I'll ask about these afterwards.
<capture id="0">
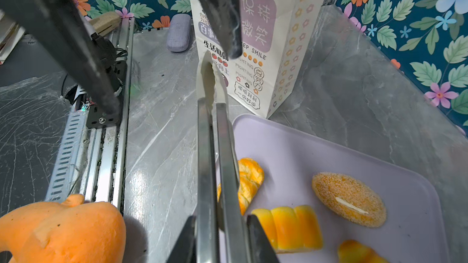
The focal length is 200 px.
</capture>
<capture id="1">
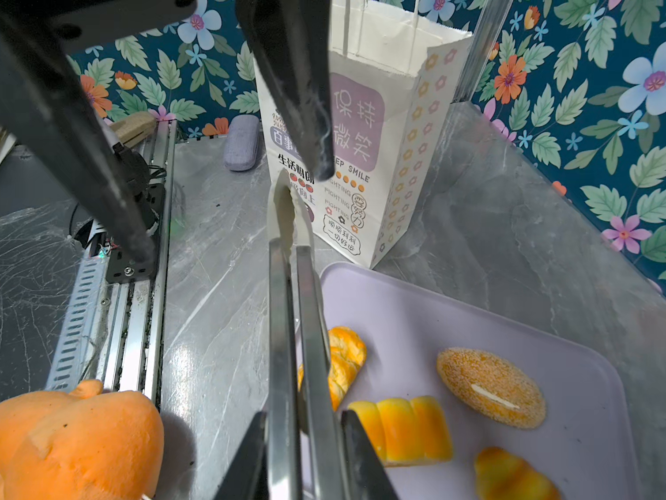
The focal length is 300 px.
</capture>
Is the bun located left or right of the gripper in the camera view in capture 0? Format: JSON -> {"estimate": "right"}
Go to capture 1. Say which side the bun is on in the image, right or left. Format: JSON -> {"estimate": "right"}
